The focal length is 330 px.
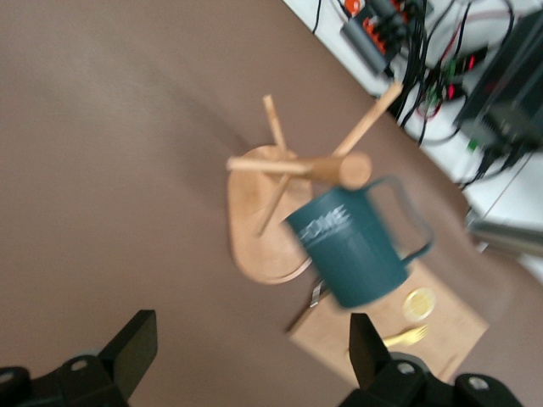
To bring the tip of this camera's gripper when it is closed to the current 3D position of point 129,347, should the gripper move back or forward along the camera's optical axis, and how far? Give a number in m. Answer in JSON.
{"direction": "back", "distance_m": 0.040}

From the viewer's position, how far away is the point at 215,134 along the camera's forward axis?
0.49 metres

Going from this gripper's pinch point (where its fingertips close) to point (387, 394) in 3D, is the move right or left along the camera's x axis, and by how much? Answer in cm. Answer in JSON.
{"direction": "right", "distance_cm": 4.3}

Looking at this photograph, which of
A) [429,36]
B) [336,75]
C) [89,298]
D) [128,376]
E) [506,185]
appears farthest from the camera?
[506,185]

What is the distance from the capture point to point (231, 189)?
1.626 ft

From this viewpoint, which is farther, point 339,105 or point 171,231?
point 339,105

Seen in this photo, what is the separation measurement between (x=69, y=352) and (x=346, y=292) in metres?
0.44

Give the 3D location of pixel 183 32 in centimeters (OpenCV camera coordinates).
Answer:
(-12.8, -24.7, 46.2)

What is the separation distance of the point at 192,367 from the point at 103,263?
8.50 inches

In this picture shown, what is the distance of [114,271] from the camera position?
47.8cm

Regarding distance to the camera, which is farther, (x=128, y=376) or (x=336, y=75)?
(x=336, y=75)

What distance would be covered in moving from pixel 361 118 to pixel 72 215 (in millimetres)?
461

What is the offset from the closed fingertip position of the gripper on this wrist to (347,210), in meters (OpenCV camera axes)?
(0.066, -0.060, 0.085)

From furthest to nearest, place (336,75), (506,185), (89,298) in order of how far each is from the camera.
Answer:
(506,185), (336,75), (89,298)

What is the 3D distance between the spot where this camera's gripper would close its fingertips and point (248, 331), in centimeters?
40.3

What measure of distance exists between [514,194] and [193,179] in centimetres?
62.0

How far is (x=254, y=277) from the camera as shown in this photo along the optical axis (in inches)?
20.64

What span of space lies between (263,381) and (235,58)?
52.2 centimetres

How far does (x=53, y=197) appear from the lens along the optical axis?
447mm

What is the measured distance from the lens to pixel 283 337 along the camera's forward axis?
1.824 ft

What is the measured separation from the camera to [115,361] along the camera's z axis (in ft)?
0.38

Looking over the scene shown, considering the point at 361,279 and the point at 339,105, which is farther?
the point at 339,105

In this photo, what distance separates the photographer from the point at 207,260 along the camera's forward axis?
0.51 m

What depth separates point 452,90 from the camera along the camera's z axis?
0.56m

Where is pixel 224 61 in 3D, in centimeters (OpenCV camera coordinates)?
(-7.3, -21.4, 48.0)

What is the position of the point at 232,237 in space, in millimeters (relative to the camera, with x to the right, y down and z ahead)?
(-65, 48, 511)

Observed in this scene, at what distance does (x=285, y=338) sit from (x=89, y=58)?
0.52 metres
